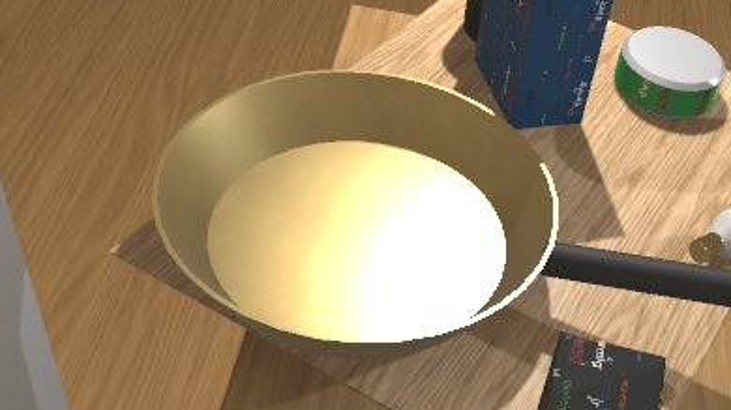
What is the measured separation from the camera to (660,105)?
2.391ft

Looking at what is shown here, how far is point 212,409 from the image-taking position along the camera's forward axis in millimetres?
1620

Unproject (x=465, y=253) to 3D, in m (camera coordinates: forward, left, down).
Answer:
(0.615, -0.065, 0.031)

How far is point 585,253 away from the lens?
1.828ft

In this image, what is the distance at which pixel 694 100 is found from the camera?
28.46 inches

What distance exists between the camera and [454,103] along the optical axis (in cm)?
66.9

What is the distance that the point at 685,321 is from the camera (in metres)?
0.586

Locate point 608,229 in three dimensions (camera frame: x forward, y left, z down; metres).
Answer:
(0.644, -0.166, 0.016)

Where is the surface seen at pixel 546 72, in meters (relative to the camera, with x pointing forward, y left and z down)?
(0.684, -0.129, -0.096)

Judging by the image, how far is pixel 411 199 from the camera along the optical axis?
649 mm

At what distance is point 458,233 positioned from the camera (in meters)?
0.628

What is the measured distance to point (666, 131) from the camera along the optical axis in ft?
2.385
